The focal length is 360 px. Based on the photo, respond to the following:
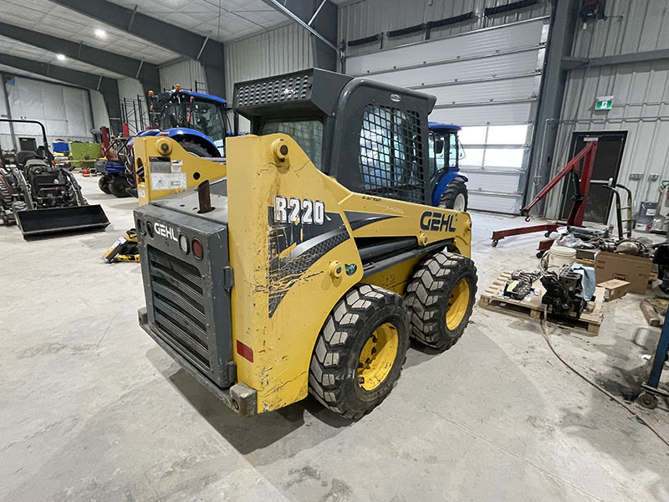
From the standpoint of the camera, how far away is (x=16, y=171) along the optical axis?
7.31m

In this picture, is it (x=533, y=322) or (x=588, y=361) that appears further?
(x=533, y=322)

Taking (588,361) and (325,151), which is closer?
(325,151)

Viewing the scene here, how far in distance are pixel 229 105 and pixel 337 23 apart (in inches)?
262

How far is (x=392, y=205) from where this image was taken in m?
2.42

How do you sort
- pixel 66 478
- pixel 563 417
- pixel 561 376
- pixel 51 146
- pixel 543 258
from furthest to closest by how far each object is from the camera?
1. pixel 51 146
2. pixel 543 258
3. pixel 561 376
4. pixel 563 417
5. pixel 66 478

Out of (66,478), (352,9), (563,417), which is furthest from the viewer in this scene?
(352,9)

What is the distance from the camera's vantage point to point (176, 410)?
2.33 m

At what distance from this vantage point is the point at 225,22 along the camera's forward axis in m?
12.7

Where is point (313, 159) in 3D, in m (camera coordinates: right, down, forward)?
(-0.14, -0.60, 2.35)

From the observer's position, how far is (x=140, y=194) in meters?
2.75

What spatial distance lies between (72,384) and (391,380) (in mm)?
2293

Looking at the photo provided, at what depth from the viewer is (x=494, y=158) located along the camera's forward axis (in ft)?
33.2

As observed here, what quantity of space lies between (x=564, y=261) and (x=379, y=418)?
12.7 ft

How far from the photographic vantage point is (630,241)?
4.77 metres

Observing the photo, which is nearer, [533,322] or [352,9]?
[533,322]

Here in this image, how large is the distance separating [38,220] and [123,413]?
610cm

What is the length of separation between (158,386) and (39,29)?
1853 cm

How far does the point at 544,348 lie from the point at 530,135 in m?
7.93

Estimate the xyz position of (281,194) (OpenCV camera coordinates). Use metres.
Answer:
(-0.24, -0.26, 1.64)

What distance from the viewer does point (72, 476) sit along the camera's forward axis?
183cm

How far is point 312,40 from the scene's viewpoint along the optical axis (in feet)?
38.3

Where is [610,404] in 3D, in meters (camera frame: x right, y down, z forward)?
(1.91, 1.06, 2.47)
